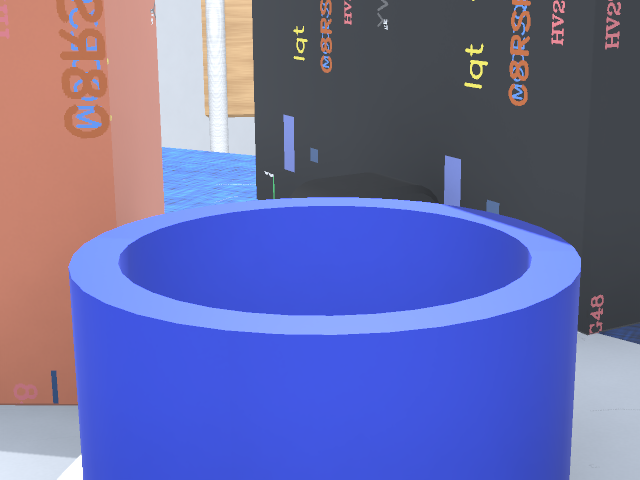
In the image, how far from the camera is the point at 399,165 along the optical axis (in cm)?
36.9

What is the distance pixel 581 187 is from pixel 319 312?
89 millimetres

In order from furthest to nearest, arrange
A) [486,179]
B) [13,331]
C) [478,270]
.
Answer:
[486,179] → [13,331] → [478,270]

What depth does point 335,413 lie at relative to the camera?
16.3 cm

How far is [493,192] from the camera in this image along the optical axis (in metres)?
0.33

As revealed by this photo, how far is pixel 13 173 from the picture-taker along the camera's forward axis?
24.2 cm

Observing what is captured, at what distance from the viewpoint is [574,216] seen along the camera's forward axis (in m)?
0.30

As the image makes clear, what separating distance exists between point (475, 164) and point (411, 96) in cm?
3.9

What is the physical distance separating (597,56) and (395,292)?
0.09 m

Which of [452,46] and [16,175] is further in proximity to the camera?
[452,46]

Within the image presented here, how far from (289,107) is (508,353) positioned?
0.27m

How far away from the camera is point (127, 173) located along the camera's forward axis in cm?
25.6

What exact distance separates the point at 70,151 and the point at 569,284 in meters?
0.12

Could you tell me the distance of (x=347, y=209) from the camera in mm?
242

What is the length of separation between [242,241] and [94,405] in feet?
0.21

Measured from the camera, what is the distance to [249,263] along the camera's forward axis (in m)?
0.24

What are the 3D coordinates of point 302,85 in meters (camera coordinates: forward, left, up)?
(0.420, 0.007, 0.059)

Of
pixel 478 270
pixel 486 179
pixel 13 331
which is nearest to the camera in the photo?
pixel 478 270

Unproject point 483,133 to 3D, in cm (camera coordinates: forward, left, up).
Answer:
(32.7, -4.9, 3.2)

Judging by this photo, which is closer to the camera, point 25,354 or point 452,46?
point 25,354

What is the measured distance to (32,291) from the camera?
24.9cm

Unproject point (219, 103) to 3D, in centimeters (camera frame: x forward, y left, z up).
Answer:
(162.5, 14.9, 20.2)
